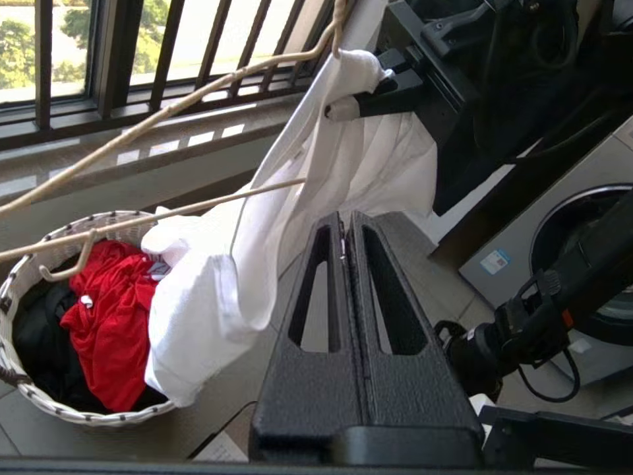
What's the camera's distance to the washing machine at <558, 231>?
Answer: It's roughly 136.0 centimeters from the lens.
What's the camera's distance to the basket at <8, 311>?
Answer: It's roughly 61.2 centimeters from the lens.
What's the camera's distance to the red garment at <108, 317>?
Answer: It's roughly 64.6 centimeters from the lens.
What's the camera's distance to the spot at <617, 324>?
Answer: It's roughly 125.2 centimeters from the lens.
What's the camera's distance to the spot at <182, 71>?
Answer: It's roughly 107.2 centimeters from the lens.
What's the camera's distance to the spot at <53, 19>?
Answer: It's roughly 75.4 centimeters from the lens.
